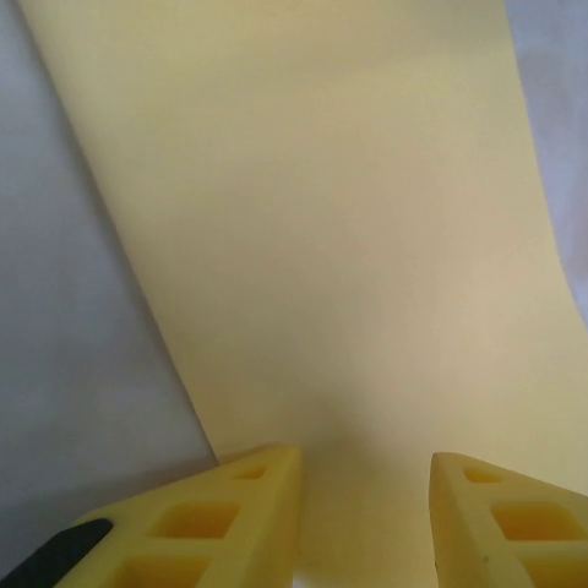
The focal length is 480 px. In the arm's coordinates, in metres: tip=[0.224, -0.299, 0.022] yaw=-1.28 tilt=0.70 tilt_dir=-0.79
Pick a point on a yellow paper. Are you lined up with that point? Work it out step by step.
Yellow paper: pixel (315, 168)
Going straight down, the gripper lands at: (339, 455)
Gap right in the image ≈ -0.005 m
Gap up in the image ≈ 0.058 m
Image right, in the arm's axes = (cos(yaw), sin(yaw)) = (cos(-1.28), sin(-1.28)) = (0.287, -0.958)
Image up, in the arm's axes = (-sin(yaw), cos(yaw)) = (0.958, 0.287)
Move = gap right · image right + gap up · image up = -0.005 · (0.287, -0.958) + 0.058 · (0.958, 0.287) = (0.054, 0.021) m
Goal = tip + move = (0.224, -0.299) + (0.054, 0.021) = (0.278, -0.278) m
Length of the move = √(0.054² + 0.021²) = 0.058 m
Lined up (within 0.02 m)? 0.058 ≥ 0.02, so no
